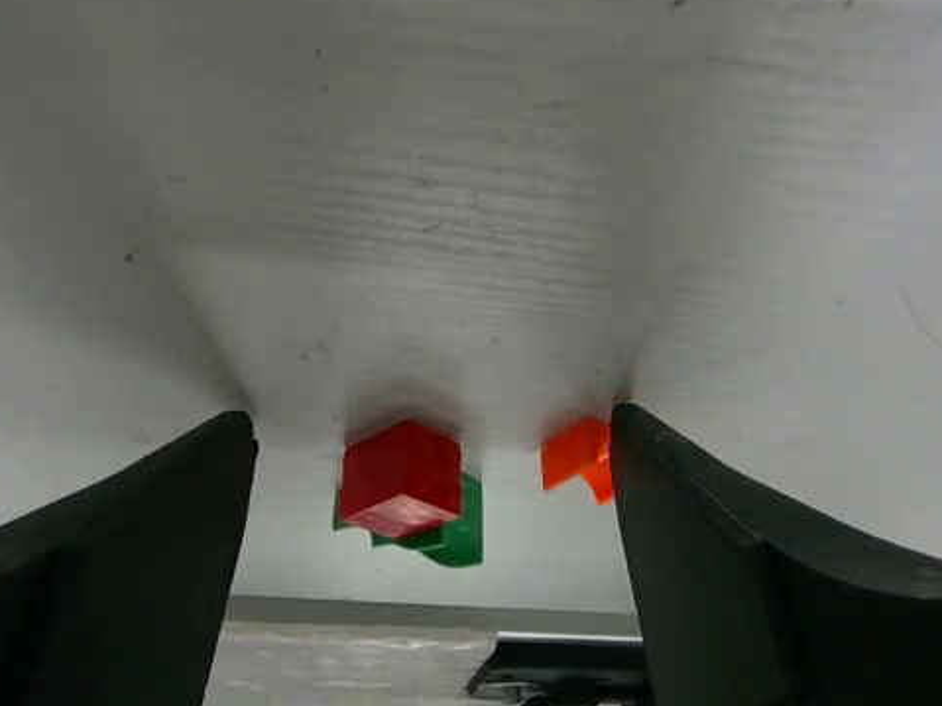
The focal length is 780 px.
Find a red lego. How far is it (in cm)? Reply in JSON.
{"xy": [404, 472], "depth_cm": 15.3}
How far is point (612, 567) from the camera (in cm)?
23.6
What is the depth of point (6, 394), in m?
0.148
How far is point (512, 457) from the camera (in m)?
0.170
